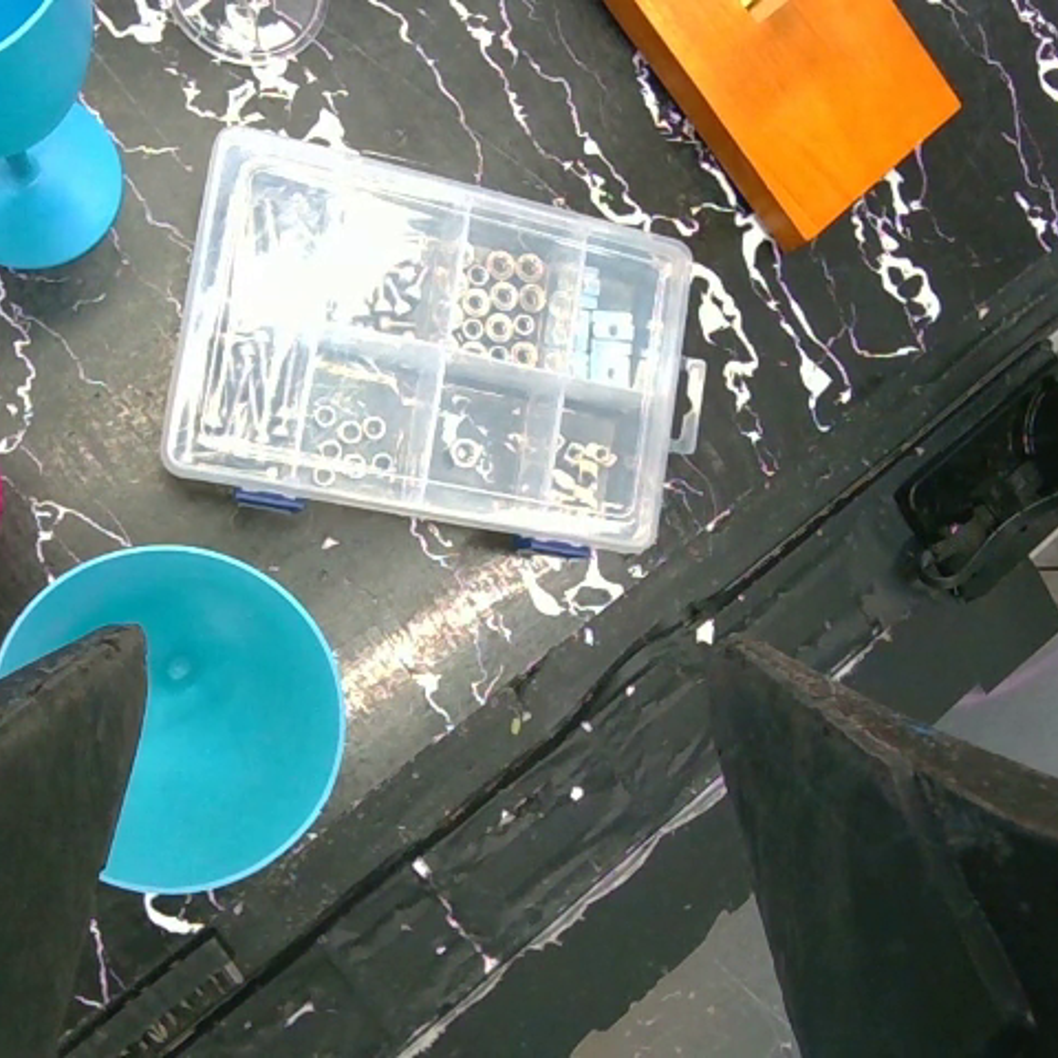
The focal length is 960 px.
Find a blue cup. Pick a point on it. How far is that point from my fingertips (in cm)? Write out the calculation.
Where the fingertips would meet: pixel (424, 652), depth ≈ 14.9 cm
Blue cup: pixel (245, 710), depth ≈ 27.7 cm
Forward = object depth − fingertip depth = 27.7 − 14.9 = 12.8 cm
Right of the fingertips ≈ -5.4 cm
Down from the fingertips ≈ 3.2 cm
Distance = √(forward² + right² + down²) = √(12.8² + (-5.4)² + 3.2²) = 14.3 cm
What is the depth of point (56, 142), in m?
0.375
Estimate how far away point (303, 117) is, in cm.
40.7
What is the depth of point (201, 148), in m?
0.395
